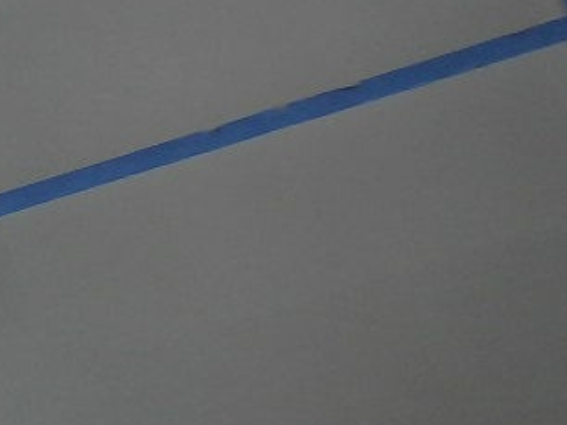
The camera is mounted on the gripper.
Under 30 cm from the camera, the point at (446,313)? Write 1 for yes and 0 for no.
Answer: 0
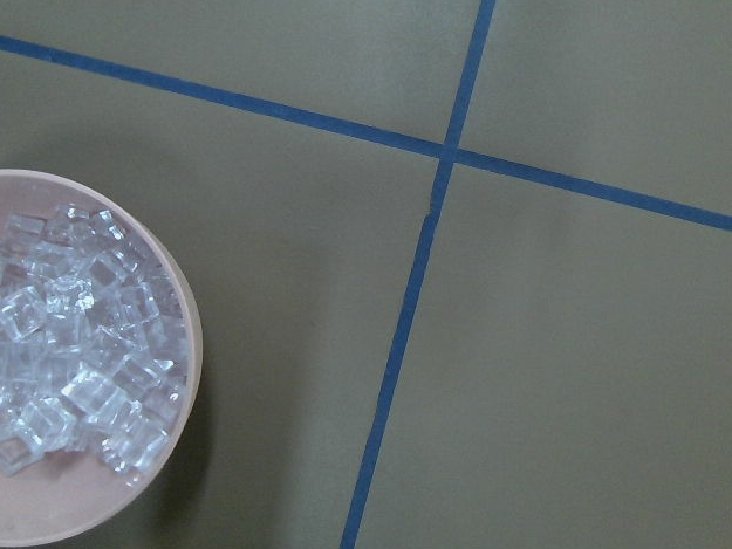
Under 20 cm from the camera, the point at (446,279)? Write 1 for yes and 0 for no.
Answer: 0
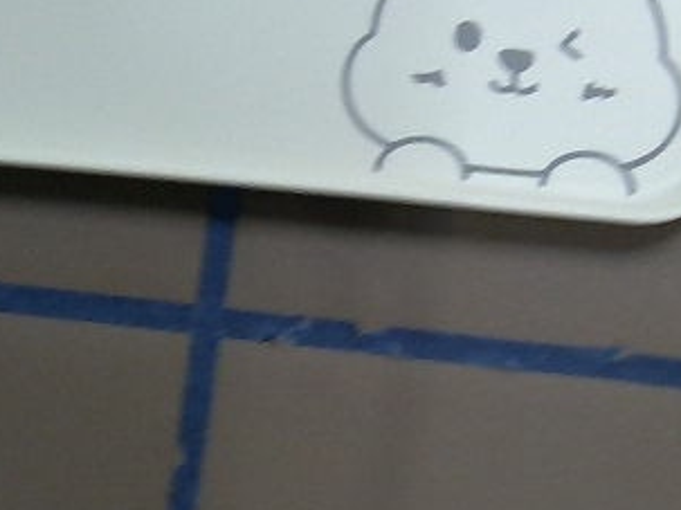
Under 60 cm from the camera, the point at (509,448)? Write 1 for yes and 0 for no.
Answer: 1
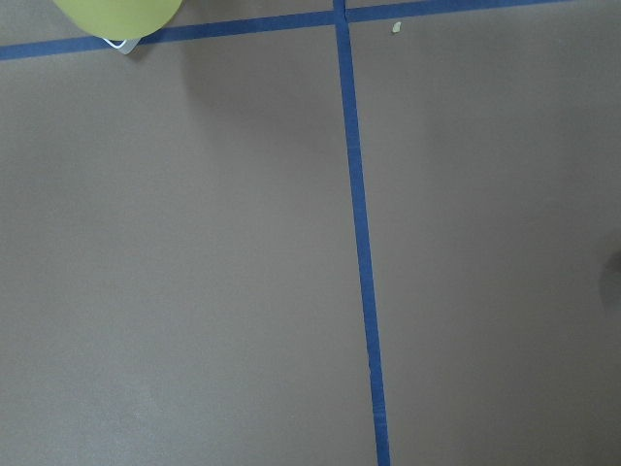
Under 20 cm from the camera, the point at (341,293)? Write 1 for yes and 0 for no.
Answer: 0
